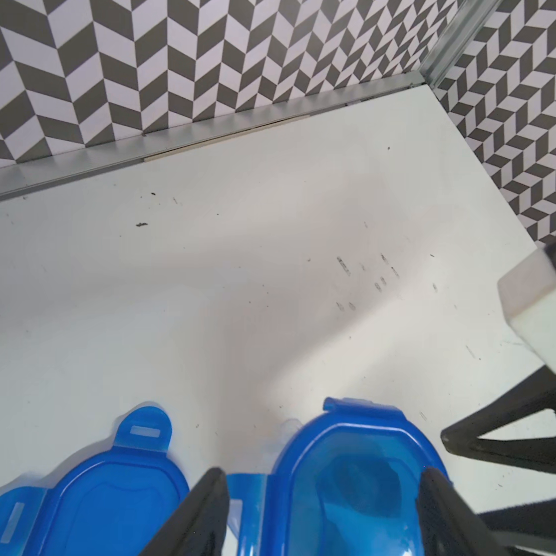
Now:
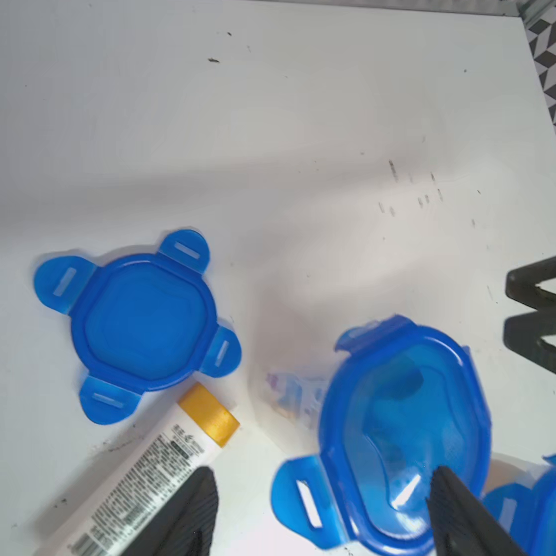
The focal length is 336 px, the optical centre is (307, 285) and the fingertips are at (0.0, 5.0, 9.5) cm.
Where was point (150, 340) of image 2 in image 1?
[120, 552]
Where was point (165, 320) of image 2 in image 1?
[133, 520]
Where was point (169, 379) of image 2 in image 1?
out of view
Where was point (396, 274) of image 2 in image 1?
[372, 369]
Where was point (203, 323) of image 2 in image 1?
[176, 505]
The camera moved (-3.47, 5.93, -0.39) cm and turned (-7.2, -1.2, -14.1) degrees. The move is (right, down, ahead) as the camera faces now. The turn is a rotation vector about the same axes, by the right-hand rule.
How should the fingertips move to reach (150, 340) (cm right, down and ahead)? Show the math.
Same point in image 1: (120, 552)
Lens distortion: small, but non-square pixels can throw off triangulation
Depth ≈ 22.8 cm
Right of the camera ≈ -10.7 cm
Down from the camera ≈ 3.5 cm
From the fingertips = (right, down, depth) - fingertips = (-10.7, 3.5, 22.8) - (0.0, 5.0, 9.5) = (-10.7, -1.5, 13.3) cm
Between the fingers? no
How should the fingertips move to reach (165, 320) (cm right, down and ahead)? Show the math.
Same point in image 1: (133, 520)
Lens distortion: small, but non-square pixels can throw off triangulation
Depth ≈ 23.3 cm
Right of the camera = (x - centre x) × depth / focal length = (165 - 307) × 23.3 / 336 = -9.8 cm
Down from the camera = (y - centre y) × depth / focal length = (320 - 285) × 23.3 / 336 = 2.4 cm
From the fingertips = (right, down, depth) - fingertips = (-9.8, 2.4, 23.3) - (0.0, 5.0, 9.5) = (-9.8, -2.6, 13.8) cm
Between the fingers? no
